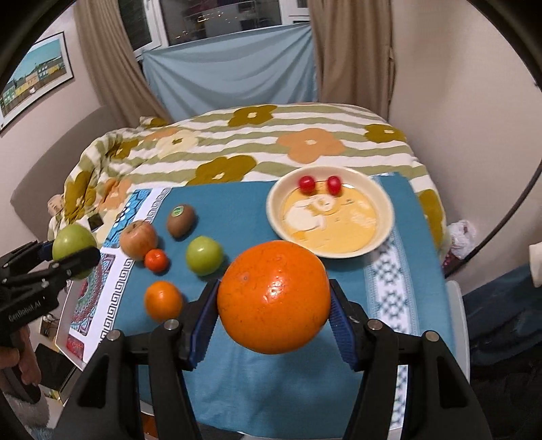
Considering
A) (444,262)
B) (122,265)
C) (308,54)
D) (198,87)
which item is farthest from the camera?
(198,87)

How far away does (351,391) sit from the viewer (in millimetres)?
175

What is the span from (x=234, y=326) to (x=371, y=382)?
0.064 metres

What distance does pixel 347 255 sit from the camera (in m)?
0.252

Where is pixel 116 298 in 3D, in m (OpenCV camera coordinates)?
(-0.278, 0.120, 0.280)

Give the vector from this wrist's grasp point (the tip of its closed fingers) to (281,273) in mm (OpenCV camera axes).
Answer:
(3, -18, -39)

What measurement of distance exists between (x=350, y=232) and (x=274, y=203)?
0.423 ft

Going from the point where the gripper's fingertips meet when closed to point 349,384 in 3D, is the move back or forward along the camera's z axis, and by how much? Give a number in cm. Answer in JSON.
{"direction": "forward", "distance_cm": 5.2}

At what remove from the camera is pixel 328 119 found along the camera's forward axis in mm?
940

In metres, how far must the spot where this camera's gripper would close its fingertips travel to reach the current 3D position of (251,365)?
0.151

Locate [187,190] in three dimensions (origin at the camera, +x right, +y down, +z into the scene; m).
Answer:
(-0.189, -0.092, 0.435)

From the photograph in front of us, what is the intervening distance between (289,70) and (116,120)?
147.1 centimetres

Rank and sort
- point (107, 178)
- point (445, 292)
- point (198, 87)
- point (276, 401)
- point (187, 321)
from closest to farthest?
point (187, 321) → point (276, 401) → point (445, 292) → point (107, 178) → point (198, 87)

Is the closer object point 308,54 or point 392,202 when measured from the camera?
point 392,202

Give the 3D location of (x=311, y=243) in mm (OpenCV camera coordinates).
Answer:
(59, 18, 303)

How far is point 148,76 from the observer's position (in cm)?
109.2

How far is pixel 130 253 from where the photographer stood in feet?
0.938

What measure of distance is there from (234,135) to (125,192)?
24.34 inches

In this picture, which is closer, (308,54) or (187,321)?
(187,321)

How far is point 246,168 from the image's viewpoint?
0.756m

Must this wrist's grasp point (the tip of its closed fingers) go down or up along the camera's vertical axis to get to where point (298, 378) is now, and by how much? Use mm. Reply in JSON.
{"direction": "down", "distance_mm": 134}

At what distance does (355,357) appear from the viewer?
0.060 m

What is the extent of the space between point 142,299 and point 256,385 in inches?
8.76

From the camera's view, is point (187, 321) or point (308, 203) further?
point (308, 203)

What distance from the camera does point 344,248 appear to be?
0.292 meters

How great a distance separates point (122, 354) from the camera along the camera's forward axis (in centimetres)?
5.0

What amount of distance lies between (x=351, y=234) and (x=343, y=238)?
0.053 feet
